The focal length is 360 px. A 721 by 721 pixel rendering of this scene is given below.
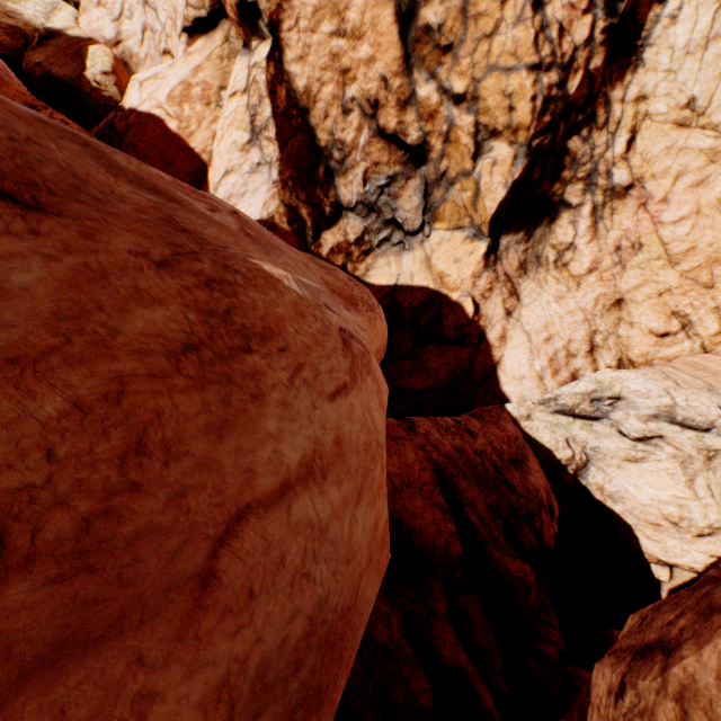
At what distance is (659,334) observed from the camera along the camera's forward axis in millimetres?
14398

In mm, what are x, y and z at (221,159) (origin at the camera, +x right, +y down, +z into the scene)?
(-6284, -9082, 16281)

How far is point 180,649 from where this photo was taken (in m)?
1.47

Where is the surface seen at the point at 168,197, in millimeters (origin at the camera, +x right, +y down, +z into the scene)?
(-2160, -1831, 4055)

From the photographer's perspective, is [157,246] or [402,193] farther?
[402,193]

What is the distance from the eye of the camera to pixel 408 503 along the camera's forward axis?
908 cm

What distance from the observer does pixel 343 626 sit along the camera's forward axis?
2.24m

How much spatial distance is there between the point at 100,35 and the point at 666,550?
4899 centimetres

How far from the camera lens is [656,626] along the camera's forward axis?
4148 mm

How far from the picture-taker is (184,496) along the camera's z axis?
5.69ft

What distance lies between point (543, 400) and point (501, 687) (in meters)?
8.43

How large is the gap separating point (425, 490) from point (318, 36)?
56.9 ft

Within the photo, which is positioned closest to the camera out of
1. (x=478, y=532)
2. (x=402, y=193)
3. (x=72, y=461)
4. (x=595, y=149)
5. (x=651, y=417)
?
(x=72, y=461)

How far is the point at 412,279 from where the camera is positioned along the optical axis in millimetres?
16688

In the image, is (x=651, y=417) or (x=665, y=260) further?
(x=665, y=260)

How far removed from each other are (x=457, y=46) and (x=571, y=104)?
176 inches

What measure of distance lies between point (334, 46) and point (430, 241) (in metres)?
8.56

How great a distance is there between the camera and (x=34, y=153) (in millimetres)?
2254

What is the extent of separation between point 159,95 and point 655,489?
2669 centimetres

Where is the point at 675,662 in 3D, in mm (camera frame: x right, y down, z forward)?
(2885, 2771, 3303)

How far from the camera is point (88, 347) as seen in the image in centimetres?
177

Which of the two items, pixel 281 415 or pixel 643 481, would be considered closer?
pixel 281 415

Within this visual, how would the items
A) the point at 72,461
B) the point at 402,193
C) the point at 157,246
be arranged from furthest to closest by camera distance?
the point at 402,193, the point at 157,246, the point at 72,461
